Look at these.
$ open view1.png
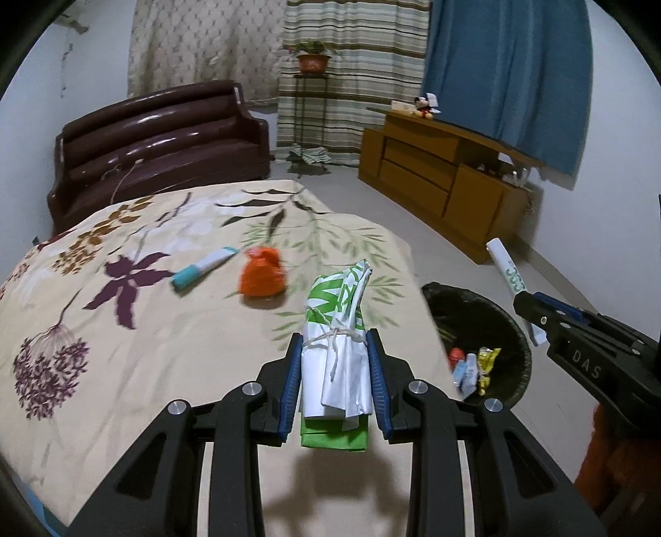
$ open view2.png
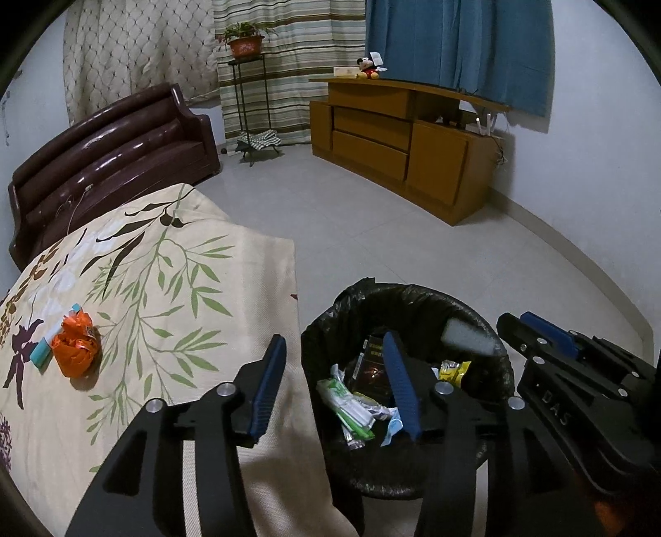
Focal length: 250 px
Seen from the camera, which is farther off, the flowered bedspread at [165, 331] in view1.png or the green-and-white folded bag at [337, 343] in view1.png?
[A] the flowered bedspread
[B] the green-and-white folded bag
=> A
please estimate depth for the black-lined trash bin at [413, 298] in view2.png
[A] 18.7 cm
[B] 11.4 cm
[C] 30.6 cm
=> C
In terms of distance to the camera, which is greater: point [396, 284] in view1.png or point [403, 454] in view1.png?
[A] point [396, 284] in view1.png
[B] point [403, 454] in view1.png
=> A
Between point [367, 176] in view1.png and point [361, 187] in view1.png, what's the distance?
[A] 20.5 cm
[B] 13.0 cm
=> B
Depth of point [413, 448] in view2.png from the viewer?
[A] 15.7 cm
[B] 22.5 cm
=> B
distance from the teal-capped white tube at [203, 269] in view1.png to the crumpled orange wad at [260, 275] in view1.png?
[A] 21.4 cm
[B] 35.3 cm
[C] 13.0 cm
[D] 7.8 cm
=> D
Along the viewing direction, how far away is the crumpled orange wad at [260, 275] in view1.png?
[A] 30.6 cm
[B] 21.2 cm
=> B
